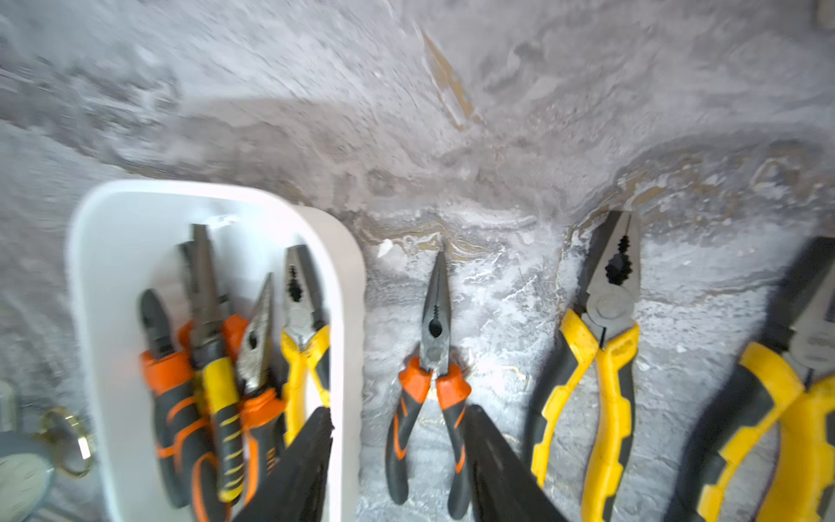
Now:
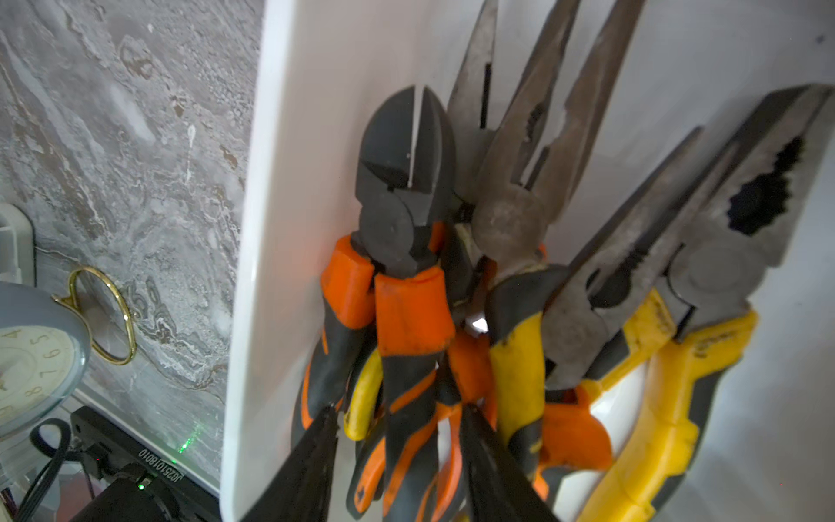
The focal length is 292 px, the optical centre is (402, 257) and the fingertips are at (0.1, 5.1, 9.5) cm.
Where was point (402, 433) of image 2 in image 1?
[174, 432]
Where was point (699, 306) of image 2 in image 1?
[302, 334]
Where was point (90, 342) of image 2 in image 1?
[56, 464]
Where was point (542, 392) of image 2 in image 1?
[234, 394]
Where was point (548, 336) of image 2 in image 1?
[240, 368]
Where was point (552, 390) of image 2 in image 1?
[249, 393]
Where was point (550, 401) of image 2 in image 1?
[251, 399]
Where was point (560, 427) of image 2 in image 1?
[249, 409]
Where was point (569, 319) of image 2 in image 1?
[245, 358]
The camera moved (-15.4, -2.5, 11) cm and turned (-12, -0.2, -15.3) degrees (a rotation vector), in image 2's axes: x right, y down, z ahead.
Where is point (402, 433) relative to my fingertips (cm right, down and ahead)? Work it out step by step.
Same point in image 1: (174, 432)
Lens distortion: small
With the camera's turn undone = (174, 432) rotated by (12, 0.2, 15.3) degrees = (165, 299)
Disparity in x = 165 - 402 = -237 px
Pixels from centre = 165 - 402 = -237 px
Depth = (focal length · move right - pixels from centre · move ahead) / disparity = (292 · (-15.4) - (-237) · 11) / (-237) = (-4496.8 - (-2607)) / (-237) = -1889.8 / (-237) = 8.0 cm
Right of the camera ≈ 0.0 cm
Down from the camera ≈ 4.5 cm
From the fingertips = (right, down, depth) - fingertips = (0.0, 4.5, 8.0) - (0.1, 5.1, 9.5) = (-0.1, -0.6, -1.5) cm
Between the fingers? maybe
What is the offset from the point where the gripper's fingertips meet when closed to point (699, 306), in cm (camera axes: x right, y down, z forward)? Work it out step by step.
Same point in image 1: (302, 334)
Lens distortion: small
With the camera's turn undone = (302, 334) rotated by (12, 0.2, 15.3) degrees = (297, 244)
Disparity in x = 297 - 699 = -402 px
Pixels from centre = 297 - 402 = -105 px
Depth = (focal length · move right - pixels from centre · move ahead) / disparity = (292 · (-15.4) - (-105) · 11) / (-402) = (-4496.8 - (-1155)) / (-402) = -3341.8 / (-402) = 8.3 cm
Right of the camera = (x - centre x) · depth / focal length = (699 - 402) · 8.3 / 292 = 8.4 cm
Down from the camera = (y - centre y) · depth / focal length = (306 - 257) · 8.3 / 292 = 1.4 cm
From the fingertips = (right, down, depth) - fingertips = (8.4, 1.4, 8.3) - (0.1, 5.1, 9.5) = (8.3, -3.7, -1.2) cm
Between the fingers? no
